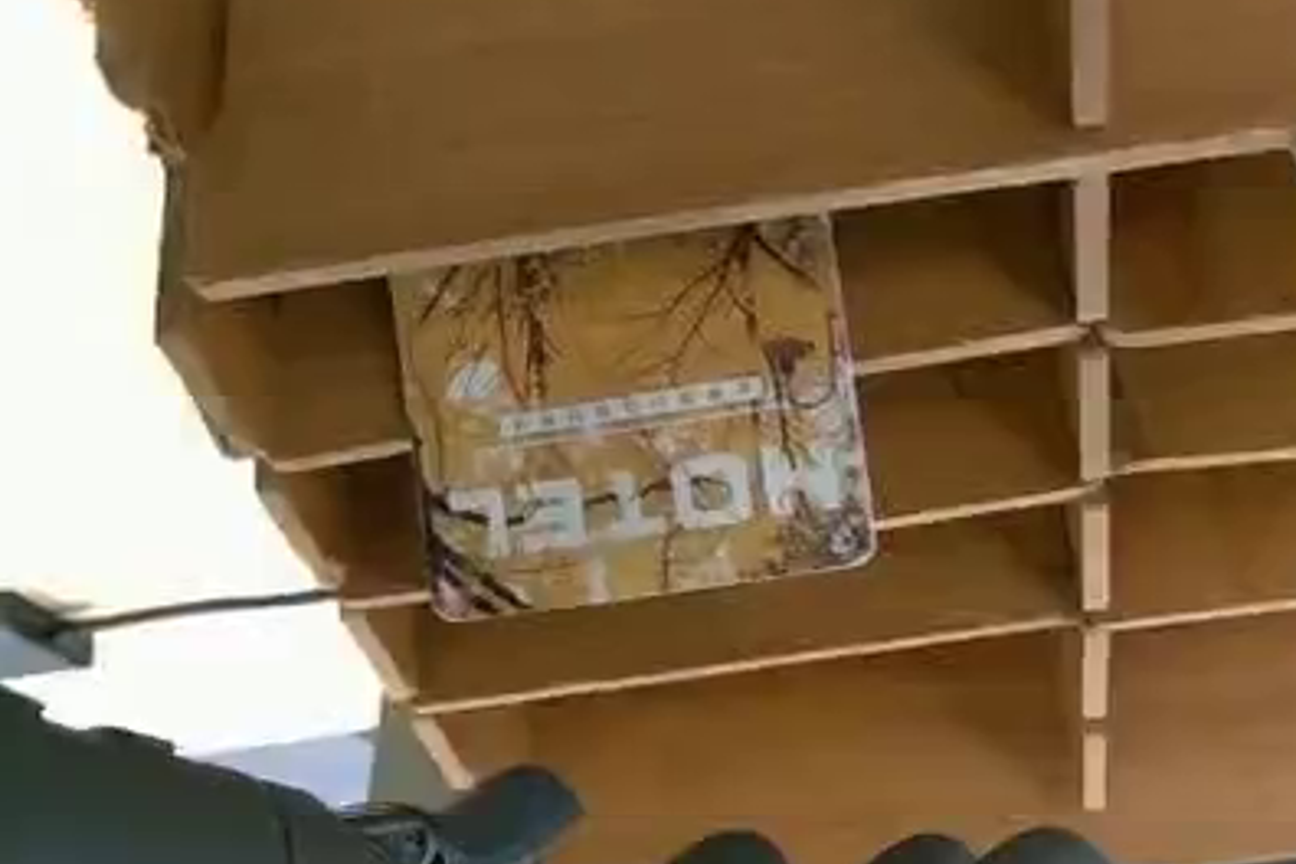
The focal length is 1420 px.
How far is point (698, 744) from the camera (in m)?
0.26
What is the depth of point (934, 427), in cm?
19.0
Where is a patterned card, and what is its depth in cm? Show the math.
Location: (630, 371)
Opposite edges: (419, 451), (853, 388)
Span in the image = sqrt((853 - 419)^2 + (451 - 388)^2) = 439 px
Actual span ≈ 5.2 cm
Depth = focal length * actual span / span in the image = 1420 * 5.2 / 439 = 16.8 cm
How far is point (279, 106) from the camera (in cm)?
16.6
